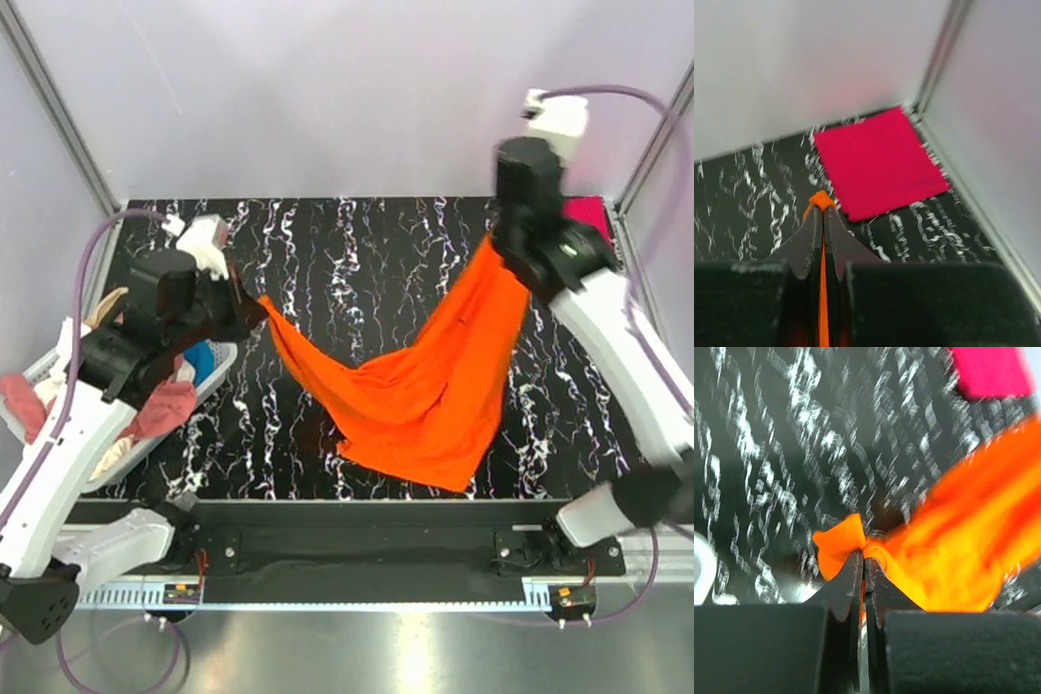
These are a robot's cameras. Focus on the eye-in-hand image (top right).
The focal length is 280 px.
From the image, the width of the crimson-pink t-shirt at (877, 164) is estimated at 22.6 centimeters.
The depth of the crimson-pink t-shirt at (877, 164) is 61.1 centimeters.
